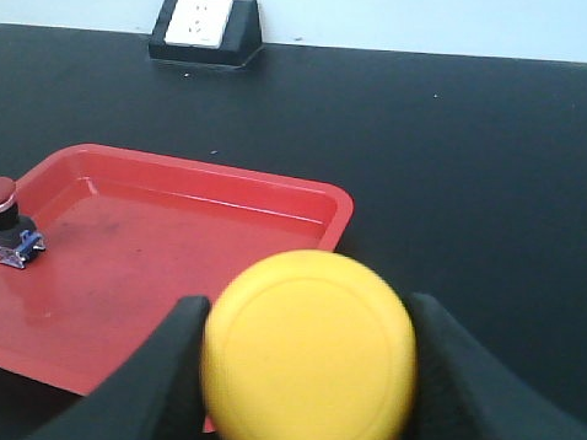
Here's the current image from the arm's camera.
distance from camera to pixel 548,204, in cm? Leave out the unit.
56.9

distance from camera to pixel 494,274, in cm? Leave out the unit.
50.3

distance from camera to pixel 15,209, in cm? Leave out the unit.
52.4

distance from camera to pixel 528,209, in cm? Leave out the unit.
56.6

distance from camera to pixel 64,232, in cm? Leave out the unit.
58.3

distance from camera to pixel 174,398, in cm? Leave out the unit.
8.8

